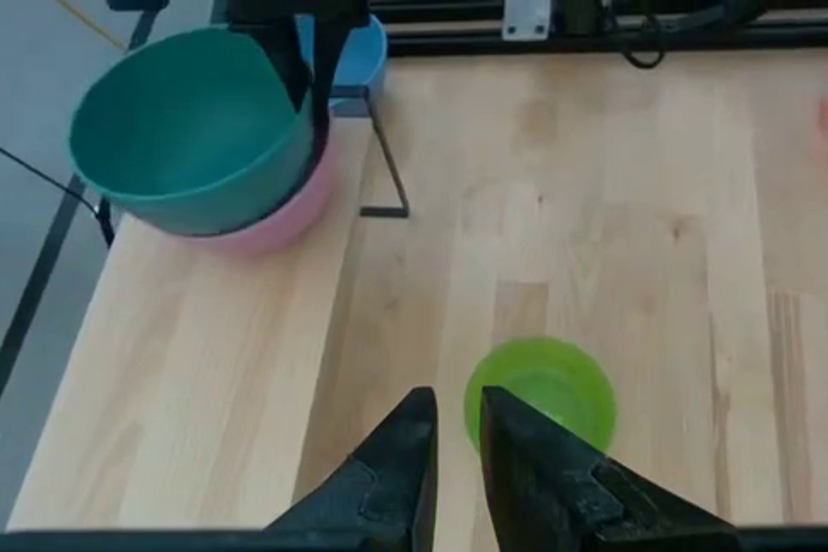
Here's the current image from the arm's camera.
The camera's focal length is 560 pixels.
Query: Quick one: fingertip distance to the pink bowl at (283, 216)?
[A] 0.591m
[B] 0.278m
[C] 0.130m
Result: B
